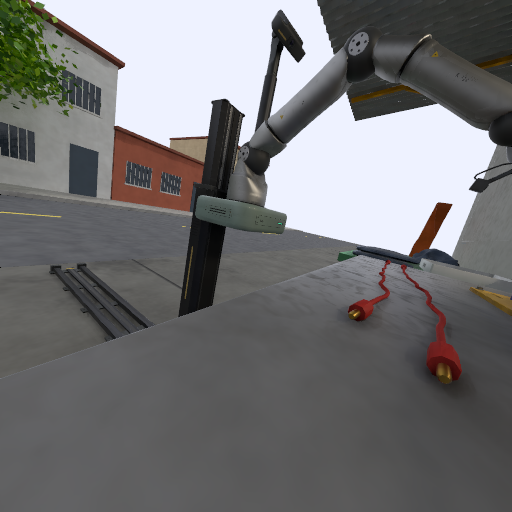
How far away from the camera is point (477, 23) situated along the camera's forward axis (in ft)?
5.19

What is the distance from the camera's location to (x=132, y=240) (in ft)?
12.01

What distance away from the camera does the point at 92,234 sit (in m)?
3.50

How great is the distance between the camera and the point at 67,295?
158.1 centimetres

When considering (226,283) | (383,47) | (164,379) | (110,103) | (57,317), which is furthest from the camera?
(110,103)

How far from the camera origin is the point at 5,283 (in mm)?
1568

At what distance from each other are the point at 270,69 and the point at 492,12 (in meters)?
2.12

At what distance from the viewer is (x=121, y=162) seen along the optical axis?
1021.8 centimetres

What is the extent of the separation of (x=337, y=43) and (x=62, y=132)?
11.22 meters

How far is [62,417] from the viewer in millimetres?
69

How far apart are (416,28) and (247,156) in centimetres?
224.9

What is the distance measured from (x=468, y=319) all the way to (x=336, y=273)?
0.19 metres

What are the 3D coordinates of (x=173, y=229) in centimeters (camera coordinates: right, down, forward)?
(-238.3, -76.6, 587.7)

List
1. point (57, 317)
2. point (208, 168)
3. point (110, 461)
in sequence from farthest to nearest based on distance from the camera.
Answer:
point (57, 317), point (208, 168), point (110, 461)

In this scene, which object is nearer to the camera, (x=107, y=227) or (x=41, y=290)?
(x=41, y=290)

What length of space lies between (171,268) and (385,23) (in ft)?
10.26

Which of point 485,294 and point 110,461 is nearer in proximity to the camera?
point 110,461

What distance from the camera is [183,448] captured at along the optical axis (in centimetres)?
6.7

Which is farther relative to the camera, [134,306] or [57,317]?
[134,306]

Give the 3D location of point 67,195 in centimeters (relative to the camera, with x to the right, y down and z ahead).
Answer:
(-724.4, -232.5, 781.7)

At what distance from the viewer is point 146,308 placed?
1.63 m

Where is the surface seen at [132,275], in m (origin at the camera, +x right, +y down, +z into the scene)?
(-1.331, 0.210, 2.192)

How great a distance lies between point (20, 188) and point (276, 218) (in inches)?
405.33
